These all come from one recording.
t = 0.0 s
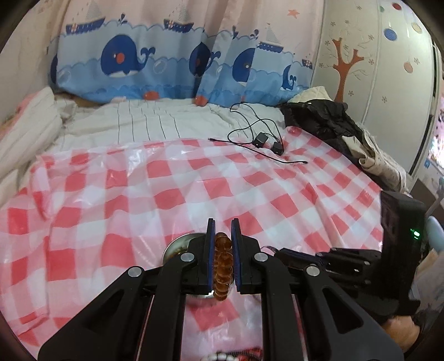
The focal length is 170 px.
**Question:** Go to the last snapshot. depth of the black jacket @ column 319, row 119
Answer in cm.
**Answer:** 65.6cm

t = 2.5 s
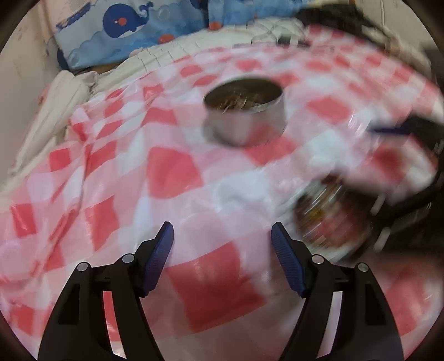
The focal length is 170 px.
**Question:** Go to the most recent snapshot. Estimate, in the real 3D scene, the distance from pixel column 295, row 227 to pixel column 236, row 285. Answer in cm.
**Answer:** 6.1cm

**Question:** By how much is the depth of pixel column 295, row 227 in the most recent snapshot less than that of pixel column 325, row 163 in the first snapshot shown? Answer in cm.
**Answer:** 41.9cm

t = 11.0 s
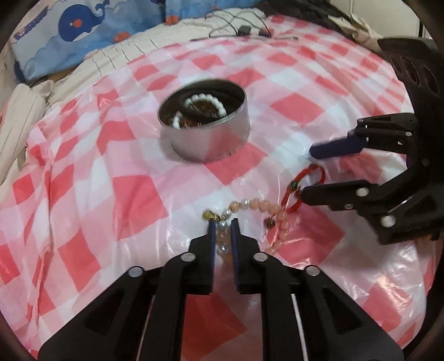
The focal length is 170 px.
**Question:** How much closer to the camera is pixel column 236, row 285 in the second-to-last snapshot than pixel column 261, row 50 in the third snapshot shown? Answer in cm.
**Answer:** 18.3cm

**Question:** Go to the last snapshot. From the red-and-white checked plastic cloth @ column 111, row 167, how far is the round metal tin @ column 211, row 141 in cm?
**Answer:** 10.0cm

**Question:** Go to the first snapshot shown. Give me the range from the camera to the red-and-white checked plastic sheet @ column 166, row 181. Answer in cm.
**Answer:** 37.1cm

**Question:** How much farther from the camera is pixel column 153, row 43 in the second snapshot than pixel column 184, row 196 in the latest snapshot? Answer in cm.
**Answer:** 48.8cm

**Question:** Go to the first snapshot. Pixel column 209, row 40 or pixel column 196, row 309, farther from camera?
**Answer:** pixel column 209, row 40

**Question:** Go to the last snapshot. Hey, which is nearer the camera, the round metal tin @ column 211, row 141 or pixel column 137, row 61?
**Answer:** the round metal tin @ column 211, row 141

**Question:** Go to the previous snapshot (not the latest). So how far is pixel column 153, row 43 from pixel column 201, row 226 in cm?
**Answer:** 97.8cm

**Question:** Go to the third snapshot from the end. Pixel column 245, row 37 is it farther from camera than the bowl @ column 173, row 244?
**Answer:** yes

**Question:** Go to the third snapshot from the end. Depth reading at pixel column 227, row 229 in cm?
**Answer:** 29.0cm

